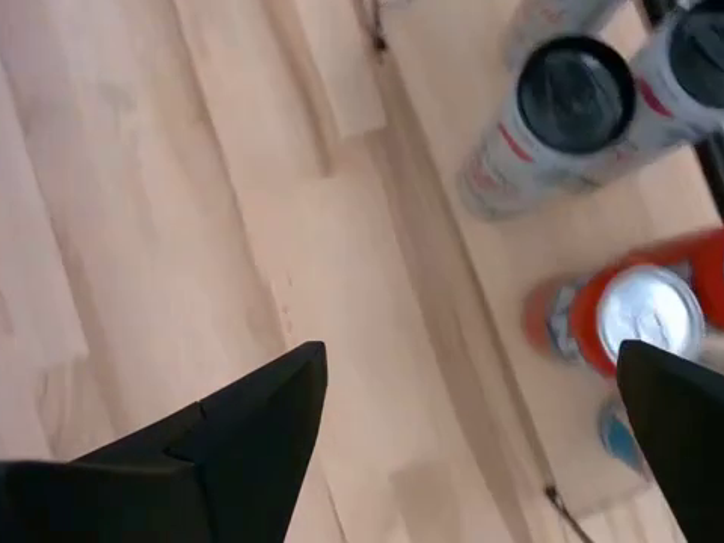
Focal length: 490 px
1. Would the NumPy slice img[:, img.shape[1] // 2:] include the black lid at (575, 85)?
yes
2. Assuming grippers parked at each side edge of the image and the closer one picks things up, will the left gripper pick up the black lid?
no
